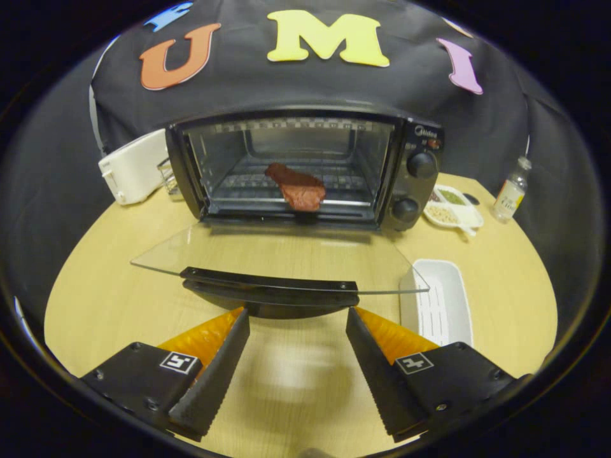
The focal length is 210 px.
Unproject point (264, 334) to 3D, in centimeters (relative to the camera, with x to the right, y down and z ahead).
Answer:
(-4.3, 13.0, 18.8)

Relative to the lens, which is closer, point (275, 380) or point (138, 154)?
point (275, 380)

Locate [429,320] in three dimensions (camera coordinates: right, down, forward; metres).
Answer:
(0.152, 0.126, 0.189)

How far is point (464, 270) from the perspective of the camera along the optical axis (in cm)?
24.8

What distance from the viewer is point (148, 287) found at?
0.730ft

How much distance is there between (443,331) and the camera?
0.17 m

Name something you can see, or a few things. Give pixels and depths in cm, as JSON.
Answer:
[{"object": "toaster oven", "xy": [420, 187], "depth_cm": 23.1}]

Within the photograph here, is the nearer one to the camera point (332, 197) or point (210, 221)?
point (210, 221)

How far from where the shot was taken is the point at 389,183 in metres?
0.24

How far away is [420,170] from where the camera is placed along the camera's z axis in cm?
20.5

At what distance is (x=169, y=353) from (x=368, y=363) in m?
0.10

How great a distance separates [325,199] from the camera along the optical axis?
0.32m

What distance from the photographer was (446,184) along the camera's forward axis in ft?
1.51

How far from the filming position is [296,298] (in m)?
0.14

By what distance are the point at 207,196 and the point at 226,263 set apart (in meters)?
0.12

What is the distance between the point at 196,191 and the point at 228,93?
1.442ft

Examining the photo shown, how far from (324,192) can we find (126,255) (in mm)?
378
